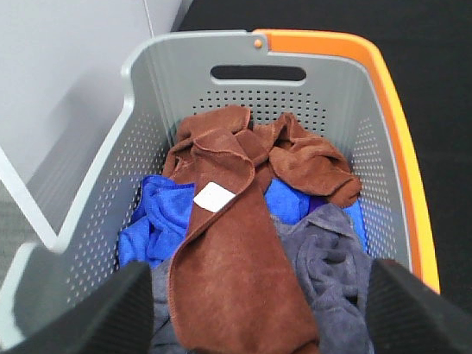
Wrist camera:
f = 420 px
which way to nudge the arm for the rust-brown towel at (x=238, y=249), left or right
That's left.
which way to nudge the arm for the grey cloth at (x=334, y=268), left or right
That's right.
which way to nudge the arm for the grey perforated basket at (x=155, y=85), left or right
That's left.
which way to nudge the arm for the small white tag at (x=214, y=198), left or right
That's left.
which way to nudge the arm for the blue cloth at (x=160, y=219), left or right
That's left.
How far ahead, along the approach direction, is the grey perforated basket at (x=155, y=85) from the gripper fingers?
The grey perforated basket at (x=155, y=85) is 397 mm ahead.
